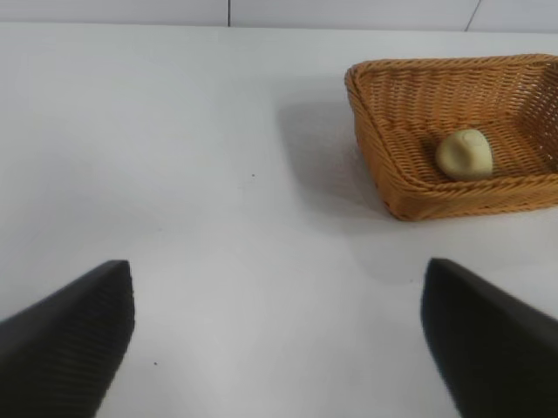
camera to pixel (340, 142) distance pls around 53.8 cm
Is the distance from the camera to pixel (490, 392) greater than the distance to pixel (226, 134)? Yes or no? no
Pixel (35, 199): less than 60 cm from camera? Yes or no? yes
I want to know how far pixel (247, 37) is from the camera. around 65.8 cm
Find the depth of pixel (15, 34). around 60.2 cm
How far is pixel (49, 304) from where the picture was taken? around 9.2 cm
